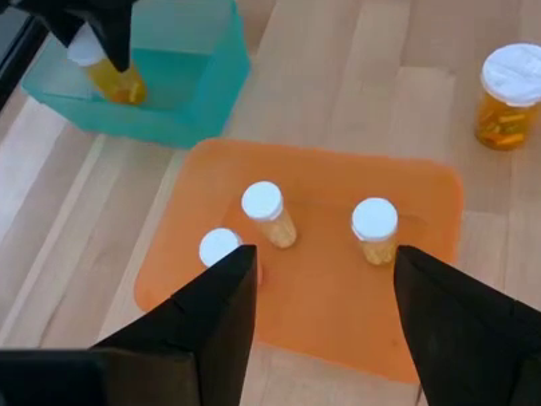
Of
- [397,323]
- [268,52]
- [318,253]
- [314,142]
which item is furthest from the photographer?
[268,52]

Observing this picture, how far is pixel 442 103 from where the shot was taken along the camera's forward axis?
0.355 meters

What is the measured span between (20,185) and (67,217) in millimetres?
78

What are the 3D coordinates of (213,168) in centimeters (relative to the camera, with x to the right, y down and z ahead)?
(-4.2, -2.6, 32.7)

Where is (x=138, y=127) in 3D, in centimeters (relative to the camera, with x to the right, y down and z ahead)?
(-11.9, -6.8, 39.4)

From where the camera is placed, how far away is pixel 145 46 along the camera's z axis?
0.475 meters

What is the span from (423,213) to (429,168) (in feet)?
0.188

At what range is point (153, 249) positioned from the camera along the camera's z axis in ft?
0.951

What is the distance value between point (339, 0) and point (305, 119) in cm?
15.2

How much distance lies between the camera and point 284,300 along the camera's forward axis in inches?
12.51

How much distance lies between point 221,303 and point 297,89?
35.2 centimetres

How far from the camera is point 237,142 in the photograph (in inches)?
12.04

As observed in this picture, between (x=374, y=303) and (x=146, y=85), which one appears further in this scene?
(x=146, y=85)

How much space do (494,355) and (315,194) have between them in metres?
0.273

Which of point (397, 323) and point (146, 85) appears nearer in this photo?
point (397, 323)

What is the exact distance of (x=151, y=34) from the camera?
45.3cm

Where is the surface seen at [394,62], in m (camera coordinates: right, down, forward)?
(0.113, -0.128, 0.387)

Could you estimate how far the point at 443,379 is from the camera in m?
0.081

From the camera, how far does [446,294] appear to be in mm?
78

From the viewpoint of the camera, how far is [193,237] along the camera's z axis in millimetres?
337

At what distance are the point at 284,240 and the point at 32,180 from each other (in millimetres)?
282

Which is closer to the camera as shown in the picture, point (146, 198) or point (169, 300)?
point (169, 300)

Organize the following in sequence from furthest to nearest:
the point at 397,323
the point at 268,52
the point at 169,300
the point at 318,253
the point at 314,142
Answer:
the point at 268,52
the point at 314,142
the point at 318,253
the point at 397,323
the point at 169,300
